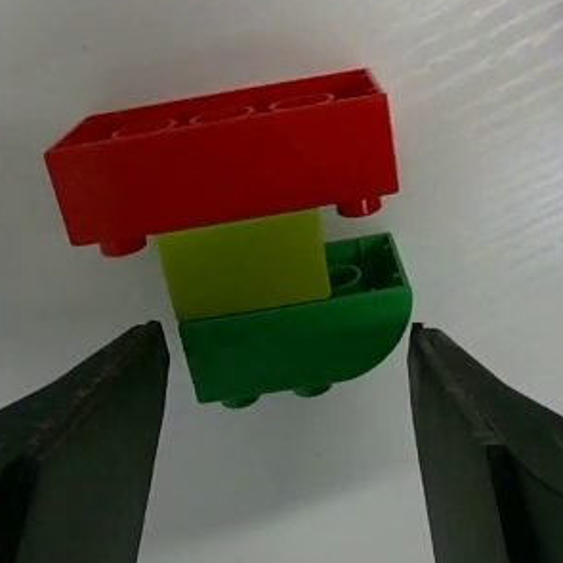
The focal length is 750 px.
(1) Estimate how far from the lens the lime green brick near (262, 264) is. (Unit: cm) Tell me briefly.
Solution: The lime green brick near (262, 264) has a depth from the camera of 14cm.
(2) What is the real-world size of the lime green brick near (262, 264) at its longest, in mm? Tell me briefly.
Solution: Measured end to end, the lime green brick near (262, 264) is approximately 31mm.
